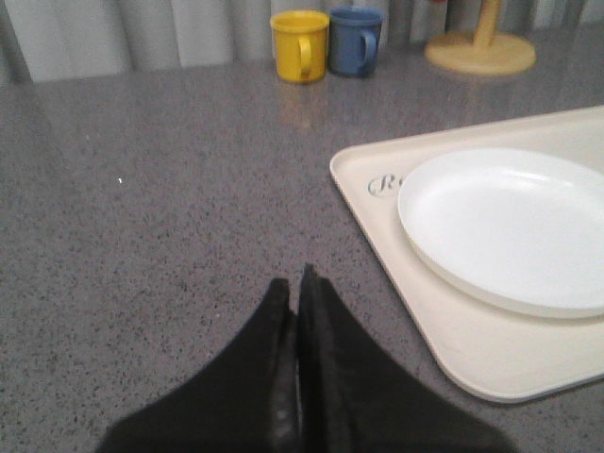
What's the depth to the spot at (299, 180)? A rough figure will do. Approximately 17 inches.
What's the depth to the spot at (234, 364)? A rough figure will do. Approximately 3 inches.
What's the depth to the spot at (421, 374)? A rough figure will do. Approximately 11 inches.
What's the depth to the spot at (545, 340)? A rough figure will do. Approximately 11 inches.
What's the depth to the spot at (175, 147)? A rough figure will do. Approximately 19 inches.
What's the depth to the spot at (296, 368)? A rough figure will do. Approximately 4 inches.
